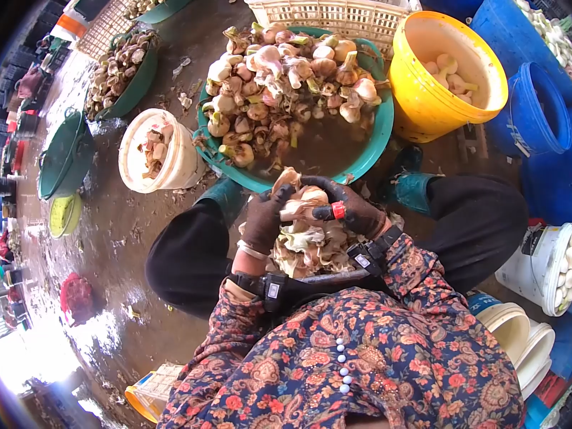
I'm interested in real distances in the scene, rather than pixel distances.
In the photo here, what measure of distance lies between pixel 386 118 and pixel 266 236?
0.428 metres

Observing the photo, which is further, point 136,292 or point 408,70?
point 136,292

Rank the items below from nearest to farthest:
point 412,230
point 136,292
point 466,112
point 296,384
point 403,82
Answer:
point 296,384 → point 466,112 → point 403,82 → point 412,230 → point 136,292

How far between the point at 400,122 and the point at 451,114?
0.776ft

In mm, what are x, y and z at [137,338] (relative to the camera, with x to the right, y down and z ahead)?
(-909, 732, 941)

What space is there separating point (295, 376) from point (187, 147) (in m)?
0.620

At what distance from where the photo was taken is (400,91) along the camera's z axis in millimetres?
425

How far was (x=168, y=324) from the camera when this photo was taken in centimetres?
85.0

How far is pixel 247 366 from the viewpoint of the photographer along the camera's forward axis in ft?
0.618

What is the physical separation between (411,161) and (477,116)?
10.86 inches

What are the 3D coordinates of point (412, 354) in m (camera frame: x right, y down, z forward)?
(0.109, 0.125, 0.142)

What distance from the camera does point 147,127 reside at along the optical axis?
23.72 inches

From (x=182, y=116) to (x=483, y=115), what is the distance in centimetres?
97.2

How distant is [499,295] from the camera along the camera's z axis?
568 millimetres

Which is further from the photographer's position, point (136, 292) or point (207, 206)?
point (136, 292)

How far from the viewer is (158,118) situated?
1.923 feet

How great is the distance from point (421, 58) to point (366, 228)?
0.544m

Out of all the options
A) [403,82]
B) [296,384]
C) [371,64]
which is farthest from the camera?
[371,64]

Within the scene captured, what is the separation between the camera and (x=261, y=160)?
0.587 m

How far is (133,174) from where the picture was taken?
1.974 feet

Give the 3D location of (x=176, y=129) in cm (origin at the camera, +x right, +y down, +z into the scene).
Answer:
(-30.1, -23.1, 51.9)

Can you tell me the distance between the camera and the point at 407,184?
45.6 cm
